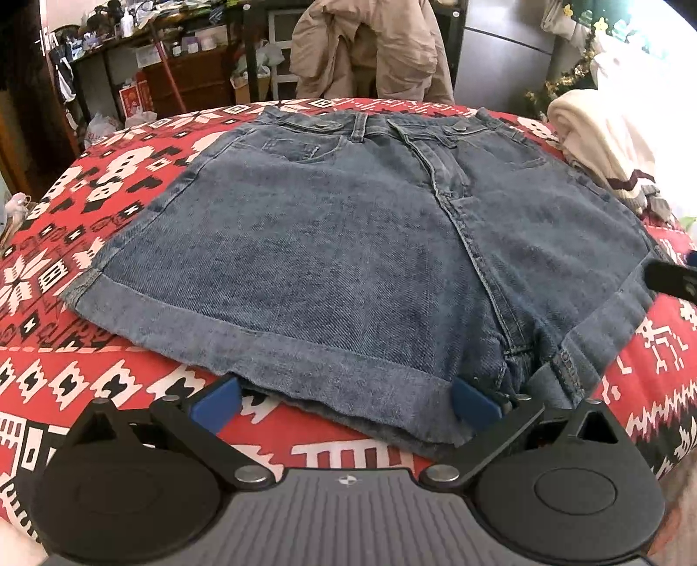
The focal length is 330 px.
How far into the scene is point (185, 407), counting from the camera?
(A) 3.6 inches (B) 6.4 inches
(A)
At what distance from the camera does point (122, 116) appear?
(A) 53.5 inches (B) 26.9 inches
(A)
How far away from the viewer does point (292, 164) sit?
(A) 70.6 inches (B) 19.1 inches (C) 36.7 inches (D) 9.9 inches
(D)
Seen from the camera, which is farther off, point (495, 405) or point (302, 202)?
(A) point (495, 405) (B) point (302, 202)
(B)
